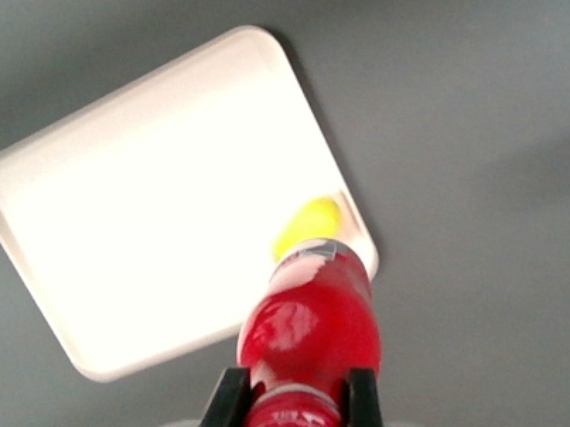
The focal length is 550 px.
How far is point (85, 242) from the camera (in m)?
0.559
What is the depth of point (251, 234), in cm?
53.0
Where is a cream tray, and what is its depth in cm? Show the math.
Pixel: (136, 225)
Edge pixels: (114, 92), (229, 336)
Size in the image = √((229 - 114)² + (336 - 92)²) = 270 px
True size ≈ 26.6 cm
Depth = focal length · true size / size in the image = 550 · 26.6 / 270 = 54.2 cm
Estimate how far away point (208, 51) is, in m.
0.491
